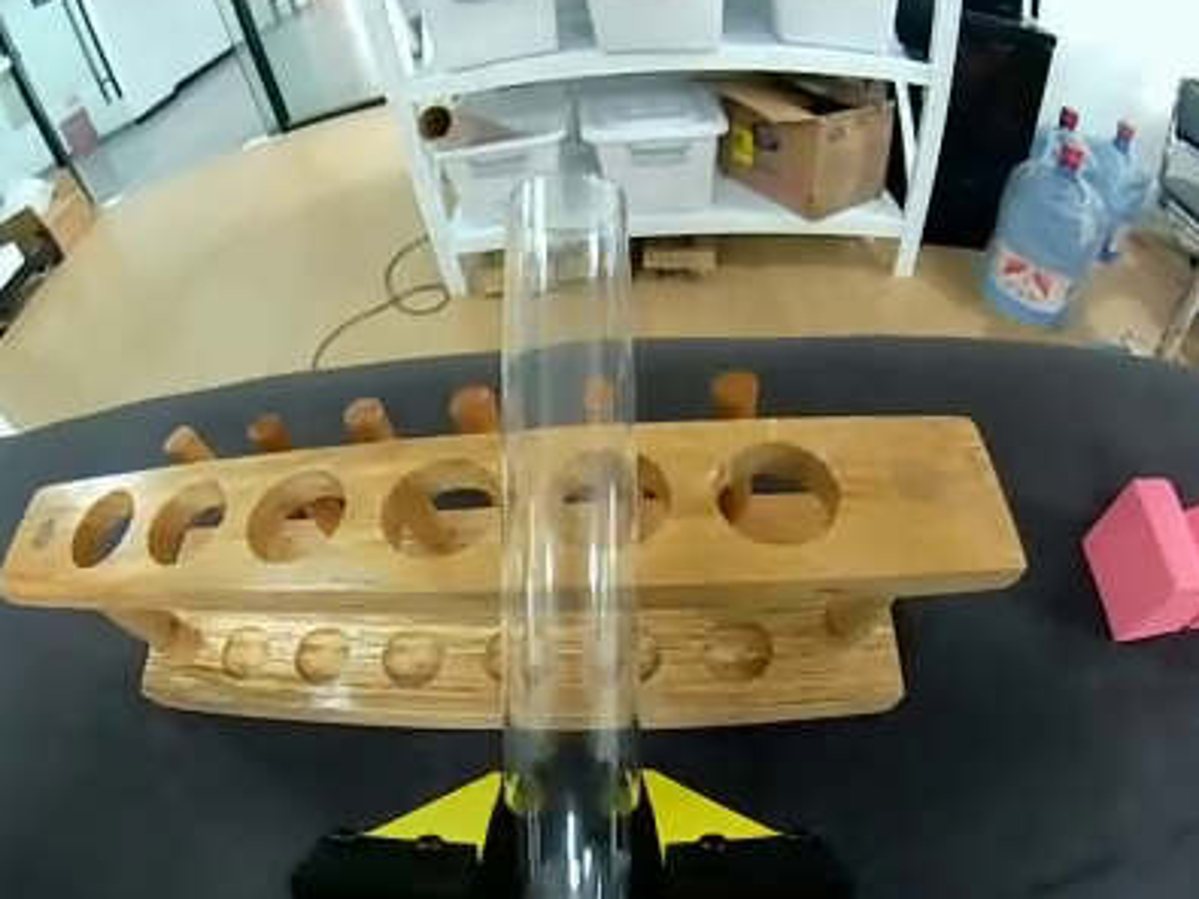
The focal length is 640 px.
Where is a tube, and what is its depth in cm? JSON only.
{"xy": [566, 265], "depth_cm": 9.8}
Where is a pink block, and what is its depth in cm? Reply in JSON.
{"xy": [1139, 551], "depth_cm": 14.9}
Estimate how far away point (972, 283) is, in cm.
136.7
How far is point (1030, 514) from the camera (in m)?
0.193
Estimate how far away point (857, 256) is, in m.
1.442
